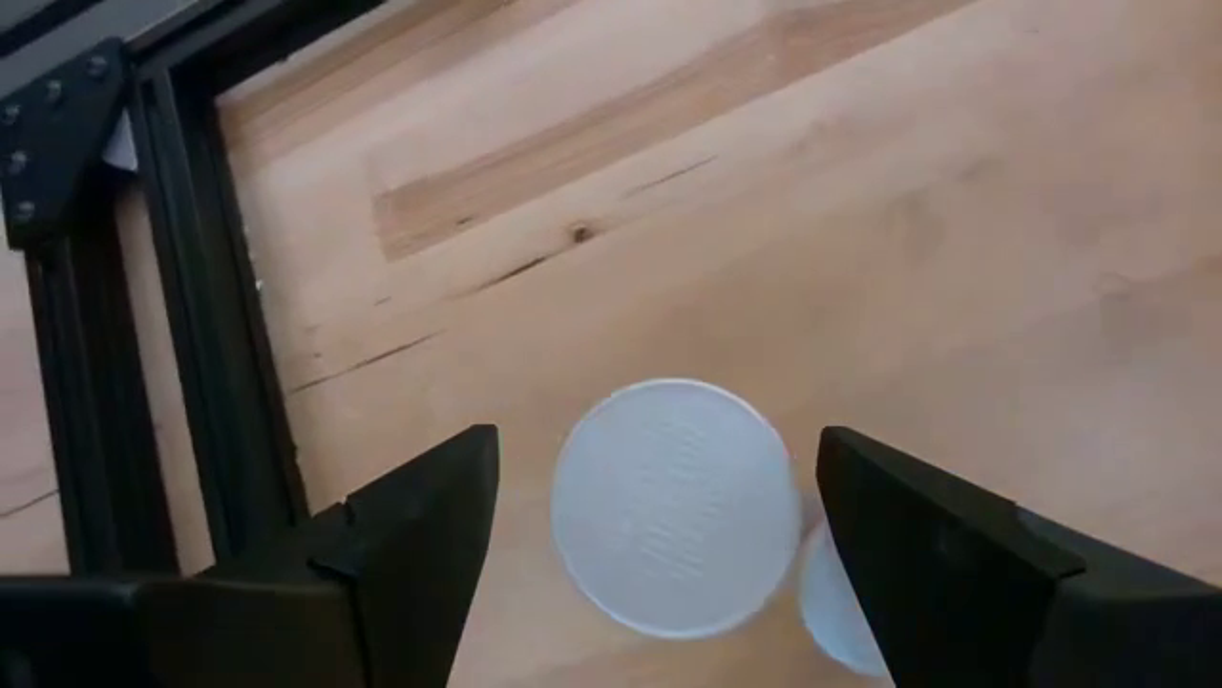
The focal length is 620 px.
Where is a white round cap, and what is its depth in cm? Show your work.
Pixel: (676, 507)
Endpoints: (676, 381), (676, 637)
Span in pixels = 637 - 381 = 256 px
True span: about 4.2 cm
Depth = focal length * true span / span in pixels = 620 * 4.2 / 256 = 10.2 cm
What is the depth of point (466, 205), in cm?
21.1
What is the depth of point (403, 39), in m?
0.226
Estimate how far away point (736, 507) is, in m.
0.101
